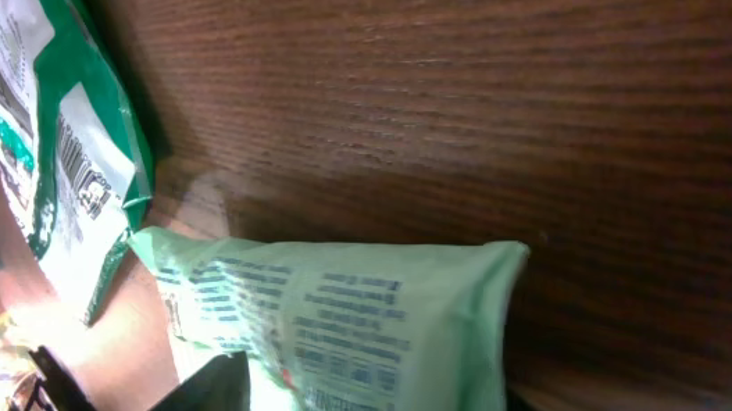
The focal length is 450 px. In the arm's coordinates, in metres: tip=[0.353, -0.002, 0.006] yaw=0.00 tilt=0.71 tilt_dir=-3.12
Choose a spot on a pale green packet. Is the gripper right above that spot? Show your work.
Pale green packet: pixel (364, 322)
Spot straight below the gripper: (345, 383)
Gap right in the picture ≈ 0.009 m
Gap up in the picture ≈ 0.025 m
Picture right, in the arm's axes = (cos(yaw), sin(yaw)) = (cos(0.00), sin(0.00)) = (1.000, 0.000)
Picture up, in the arm's axes = (-sin(yaw), cos(yaw)) = (0.000, 1.000)
Move = gap right × picture right + gap up × picture up = 0.009 × (1.000, 0.000) + 0.025 × (0.000, 1.000) = (0.009, 0.025) m
Target = tip + move = (0.353, -0.002) + (0.009, 0.025) = (0.362, 0.023) m
Distance to move = √(0.009² + 0.025²) = 0.027 m
Lined up (within 0.02 m)? 0.027 ≥ 0.02, so no
